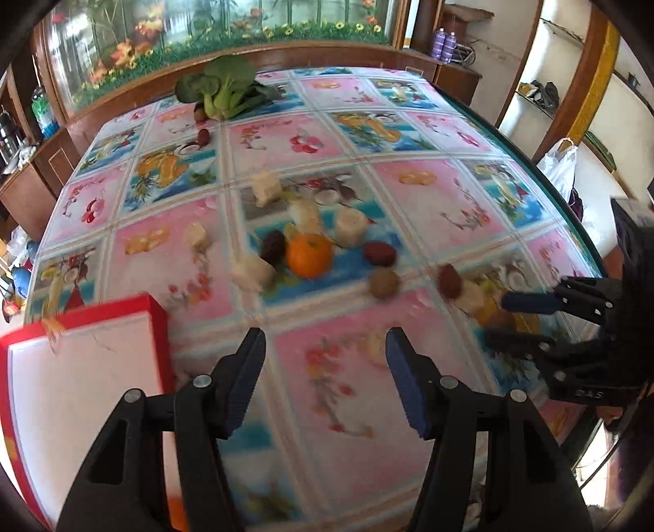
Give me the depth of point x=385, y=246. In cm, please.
Around 18.8 centimetres.

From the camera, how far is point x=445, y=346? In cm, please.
About 16.4 centimetres.

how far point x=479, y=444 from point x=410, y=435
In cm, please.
Straight line: 6.0 centimetres.

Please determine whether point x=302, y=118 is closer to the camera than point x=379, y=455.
nope

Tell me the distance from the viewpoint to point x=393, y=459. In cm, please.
12.3 centimetres, roughly.

